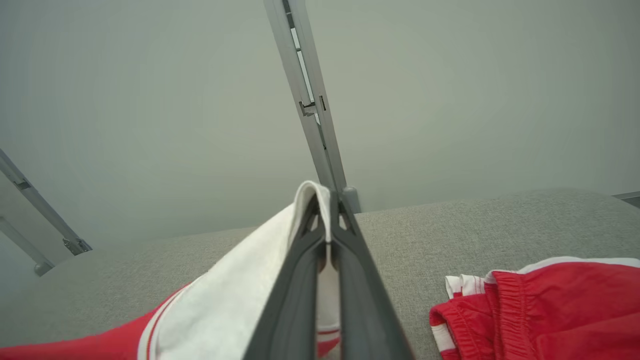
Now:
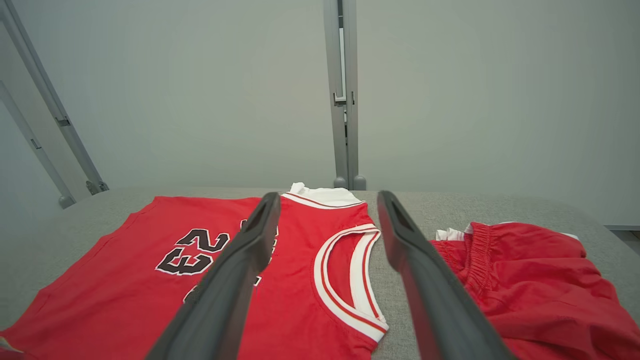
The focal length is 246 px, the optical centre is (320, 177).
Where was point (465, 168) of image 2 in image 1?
[466, 158]
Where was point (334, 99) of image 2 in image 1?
[301, 107]
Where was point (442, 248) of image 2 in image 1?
[456, 315]
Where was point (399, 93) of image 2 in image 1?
[374, 87]
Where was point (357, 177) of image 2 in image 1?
[346, 188]
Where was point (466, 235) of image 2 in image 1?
[487, 285]
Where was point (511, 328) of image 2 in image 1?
out of view
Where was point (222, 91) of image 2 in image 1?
[176, 122]
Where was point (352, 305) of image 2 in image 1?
out of view
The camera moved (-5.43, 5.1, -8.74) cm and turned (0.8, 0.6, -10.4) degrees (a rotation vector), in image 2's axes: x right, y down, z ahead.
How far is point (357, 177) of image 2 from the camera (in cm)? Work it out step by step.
In image 1: (346, 188)
Lens distortion: small
Corrected for the turn = (346, 188) rotated by (-0.8, -0.6, 10.4) degrees = (341, 196)
Disparity in y = 196 - 177 = 19 px
Pixels from centre = 196 - 177 = 19 px
Depth = (focal length * move down - pixels from centre * move ahead) / disparity = (246 * 5.1 - 19 * (-8.74)) / 19 = (1254.6 - (-166.06)) / 19 = 1420.66 / 19 = 74.8 cm
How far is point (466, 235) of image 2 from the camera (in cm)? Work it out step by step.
In image 1: (487, 285)
Lens distortion: small
Corrected for the turn = (487, 285) rotated by (-0.8, -0.6, 10.4) degrees = (462, 317)
Disparity in y = 317 - 235 = 82 px
Pixels from centre = 317 - 177 = 140 px
Depth = (focal length * move down - pixels from centre * move ahead) / disparity = (246 * 5.1 - 140 * (-8.74)) / 82 = (1254.6 - (-1223.6)) / 82 = 2478.2 / 82 = 30.2 cm
